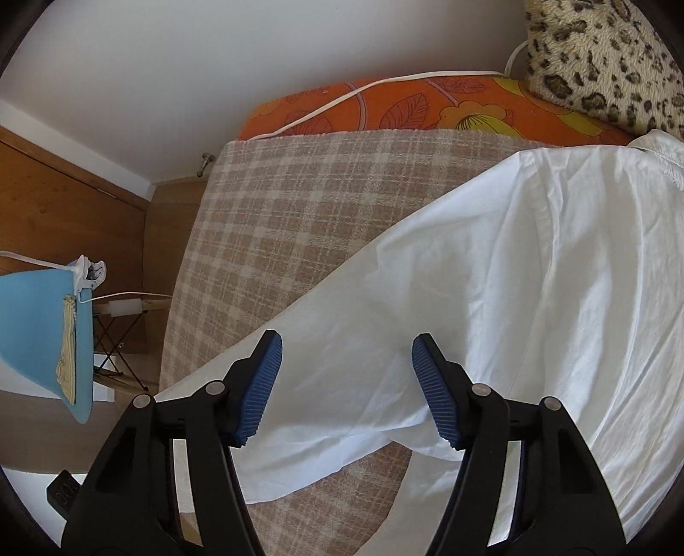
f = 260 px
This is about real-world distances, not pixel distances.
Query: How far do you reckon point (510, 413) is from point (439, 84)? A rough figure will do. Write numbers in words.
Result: two hundred sixty-six millimetres
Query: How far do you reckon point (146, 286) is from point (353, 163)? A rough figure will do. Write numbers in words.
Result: one thousand three hundred twenty-one millimetres
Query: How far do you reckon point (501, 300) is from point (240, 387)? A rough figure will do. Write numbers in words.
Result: one hundred forty-six millimetres
